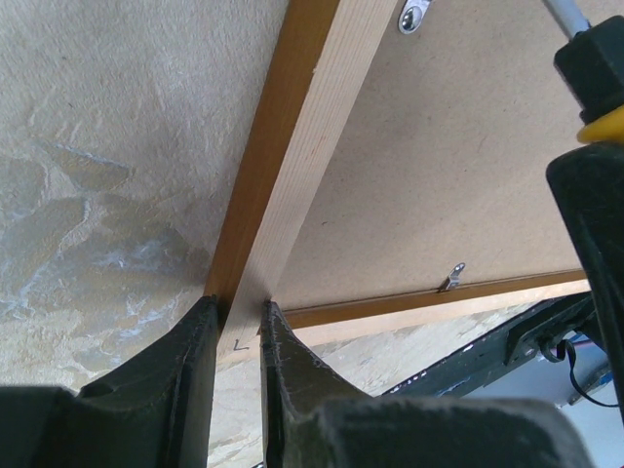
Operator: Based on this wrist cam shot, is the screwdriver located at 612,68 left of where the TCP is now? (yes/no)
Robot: no
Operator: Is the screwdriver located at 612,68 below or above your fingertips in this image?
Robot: above
